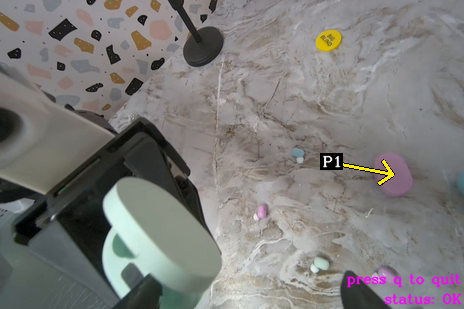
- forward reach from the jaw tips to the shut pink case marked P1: 0.197 metres
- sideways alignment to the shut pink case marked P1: right: 0.208 metres
